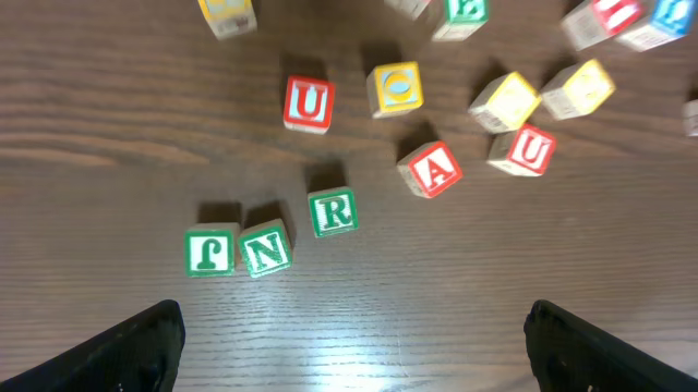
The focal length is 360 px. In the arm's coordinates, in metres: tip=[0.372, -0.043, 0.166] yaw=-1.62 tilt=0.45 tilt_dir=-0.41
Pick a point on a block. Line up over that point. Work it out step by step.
Block: at (430, 169)
Spot straight below the gripper: (311, 232)
Offset right in the image ≈ 0.079 m
Offset up in the image ≈ 0.047 m
Image right, in the arm's axes = (cos(yaw), sin(yaw)) = (cos(-1.62), sin(-1.62)) = (-0.049, -0.999)
Image up, in the arm's axes = (-sin(yaw), cos(yaw)) = (0.999, -0.049)
Move = offset right · image right + offset up · image up = 0.079 · (-0.049, -0.999) + 0.047 · (0.999, -0.049) = (0.043, -0.081) m
Target = tip + move = (0.372, -0.043) + (0.043, -0.081) = (0.415, -0.124) m
Length of the move = √(0.043² + (-0.081)²) = 0.092 m
Lined up before moving (within 0.02 m)? 0.092 ≥ 0.02, so no
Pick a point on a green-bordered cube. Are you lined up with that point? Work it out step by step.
Green-bordered cube: at (333, 203)
Spot straight below the gripper: (311, 232)
Offset right in the image ≈ 0.012 m
Offset up in the image ≈ 0.024 m
Image right, in the arm's axes = (cos(yaw), sin(yaw)) = (cos(-1.62), sin(-1.62)) = (-0.049, -0.999)
Image up, in the arm's axes = (-sin(yaw), cos(yaw)) = (0.999, -0.049)
Move = offset right · image right + offset up · image up = 0.012 · (-0.049, -0.999) + 0.024 · (0.999, -0.049) = (0.023, -0.013) m
Target = tip + move = (0.372, -0.043) + (0.023, -0.013) = (0.395, -0.056) m
Length of the move = √(0.023² + (-0.013)²) = 0.026 m
Lined up (within 0.02 m)? 0.026 ≥ 0.02, so no
